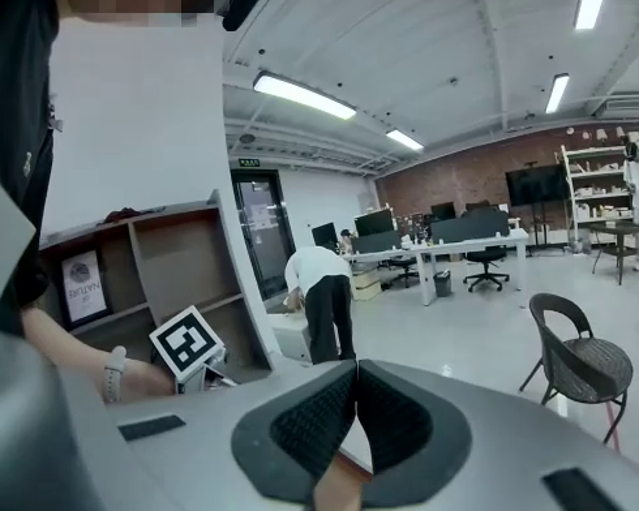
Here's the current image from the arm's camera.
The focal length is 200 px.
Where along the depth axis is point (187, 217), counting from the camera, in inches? About 22.7 in.
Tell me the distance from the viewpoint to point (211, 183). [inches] About 27.5 in.
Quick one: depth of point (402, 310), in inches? About 89.7 in.
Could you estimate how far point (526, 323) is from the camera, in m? About 1.110 m.
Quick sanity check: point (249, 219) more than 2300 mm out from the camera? Yes.
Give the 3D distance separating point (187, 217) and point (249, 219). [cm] About 321.7 cm.
